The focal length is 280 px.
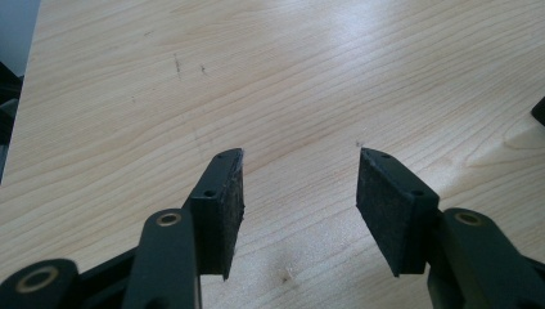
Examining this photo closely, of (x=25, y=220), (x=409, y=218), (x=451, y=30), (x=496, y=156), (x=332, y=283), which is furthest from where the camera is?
(x=451, y=30)

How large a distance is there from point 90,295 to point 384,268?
0.402 feet

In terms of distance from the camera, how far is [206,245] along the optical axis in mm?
77

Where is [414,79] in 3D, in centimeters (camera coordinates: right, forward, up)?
(10.1, 19.8, 5.3)

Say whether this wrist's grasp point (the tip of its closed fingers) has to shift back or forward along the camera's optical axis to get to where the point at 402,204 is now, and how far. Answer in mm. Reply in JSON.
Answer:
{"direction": "back", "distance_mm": 39}

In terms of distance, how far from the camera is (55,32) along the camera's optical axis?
0.323 metres

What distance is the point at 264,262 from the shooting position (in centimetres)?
14.6

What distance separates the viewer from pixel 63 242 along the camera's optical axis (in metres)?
0.170

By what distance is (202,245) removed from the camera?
0.252ft

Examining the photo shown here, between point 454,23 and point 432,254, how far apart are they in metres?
0.227

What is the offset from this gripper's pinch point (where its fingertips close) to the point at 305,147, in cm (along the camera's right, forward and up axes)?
(1.1, 6.8, 1.2)

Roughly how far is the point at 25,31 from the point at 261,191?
4.690ft

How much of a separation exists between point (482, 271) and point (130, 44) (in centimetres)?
32.5

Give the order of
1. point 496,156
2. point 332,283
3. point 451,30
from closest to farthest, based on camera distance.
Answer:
point 332,283 < point 496,156 < point 451,30

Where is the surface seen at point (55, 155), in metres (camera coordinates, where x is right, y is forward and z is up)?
(-0.166, 0.212, -0.001)

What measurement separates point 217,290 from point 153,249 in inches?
3.77

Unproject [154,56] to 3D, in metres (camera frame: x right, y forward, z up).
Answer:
(-0.113, 0.265, 0.093)

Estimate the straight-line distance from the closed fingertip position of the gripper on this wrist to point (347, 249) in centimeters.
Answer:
5.8

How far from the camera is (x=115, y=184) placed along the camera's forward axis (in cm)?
18.8

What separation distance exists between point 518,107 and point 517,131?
2.0 cm

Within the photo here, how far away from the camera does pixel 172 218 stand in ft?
0.232

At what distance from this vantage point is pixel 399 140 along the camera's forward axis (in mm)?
173

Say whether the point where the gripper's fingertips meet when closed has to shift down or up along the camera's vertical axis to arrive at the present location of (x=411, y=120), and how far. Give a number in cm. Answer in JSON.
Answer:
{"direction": "up", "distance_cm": 2.9}

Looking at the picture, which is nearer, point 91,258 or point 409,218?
point 409,218

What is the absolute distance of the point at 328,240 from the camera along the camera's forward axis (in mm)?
147

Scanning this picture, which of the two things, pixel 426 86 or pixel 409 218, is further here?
pixel 426 86
